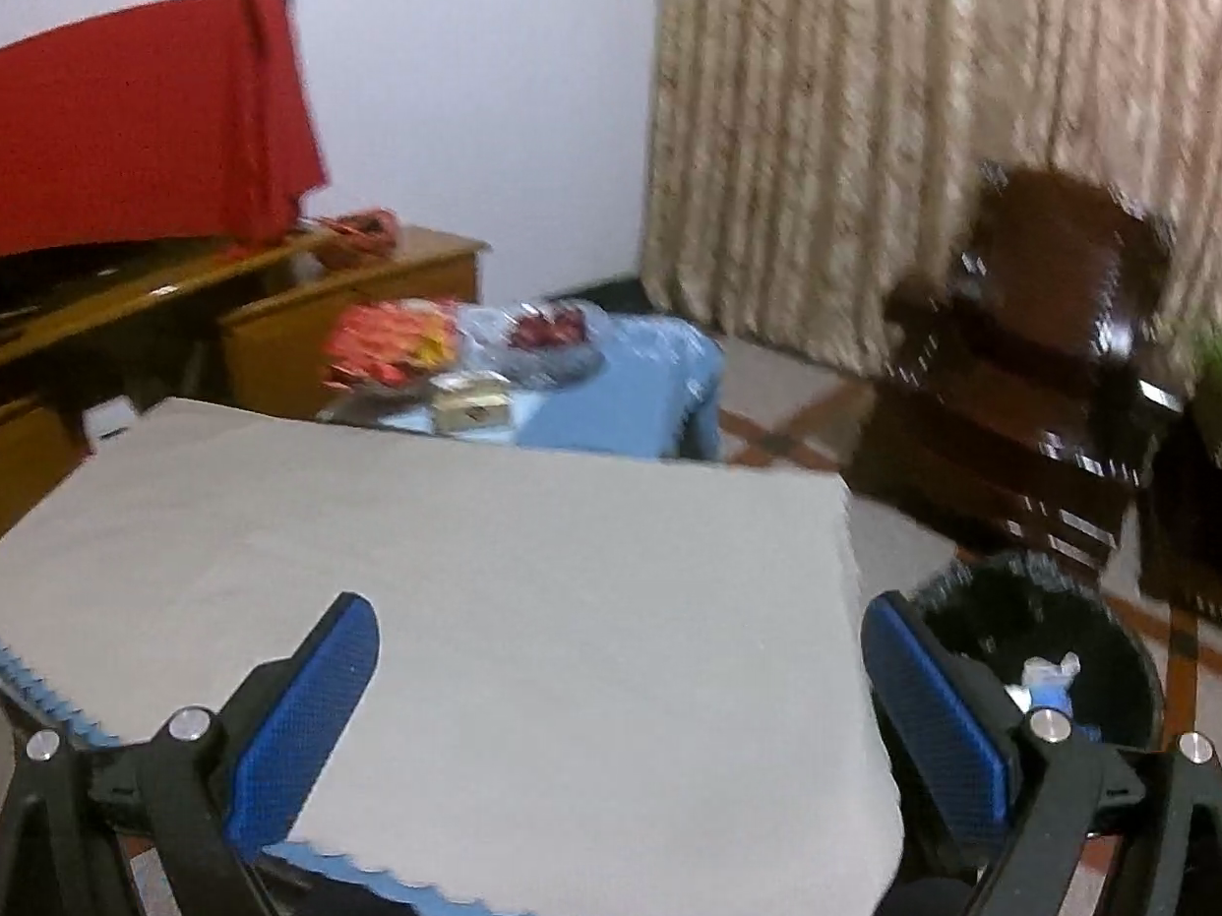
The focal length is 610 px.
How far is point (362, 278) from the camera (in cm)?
147.9
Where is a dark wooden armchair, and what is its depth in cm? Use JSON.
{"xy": [1023, 405], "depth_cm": 143.1}
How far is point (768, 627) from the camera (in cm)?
58.9
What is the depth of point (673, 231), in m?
2.773
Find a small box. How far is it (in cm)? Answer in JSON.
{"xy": [466, 400], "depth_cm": 89.3}
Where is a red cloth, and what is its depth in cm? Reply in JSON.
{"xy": [154, 121], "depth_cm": 96.8}
